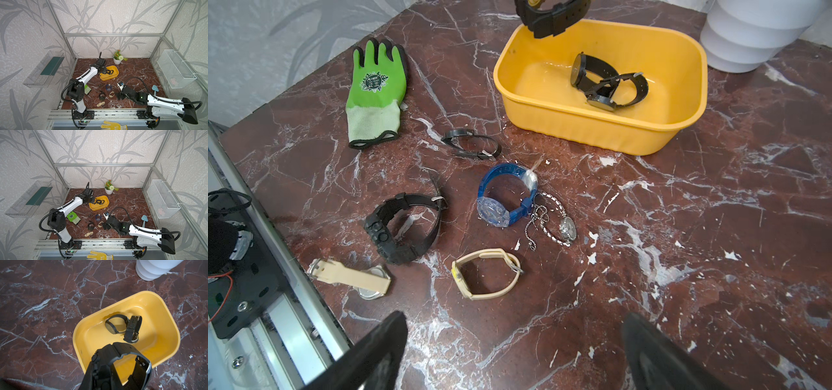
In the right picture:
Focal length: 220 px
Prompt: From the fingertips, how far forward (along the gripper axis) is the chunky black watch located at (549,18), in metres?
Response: Roughly 0.196 m

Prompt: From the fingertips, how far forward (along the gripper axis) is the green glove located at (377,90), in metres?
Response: Roughly 0.343 m

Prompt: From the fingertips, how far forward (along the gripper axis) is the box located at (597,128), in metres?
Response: Roughly 0.205 m

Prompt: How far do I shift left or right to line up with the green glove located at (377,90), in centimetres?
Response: Left by 23.3 cm

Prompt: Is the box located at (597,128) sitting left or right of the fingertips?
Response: Right

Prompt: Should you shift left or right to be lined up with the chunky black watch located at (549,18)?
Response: Right

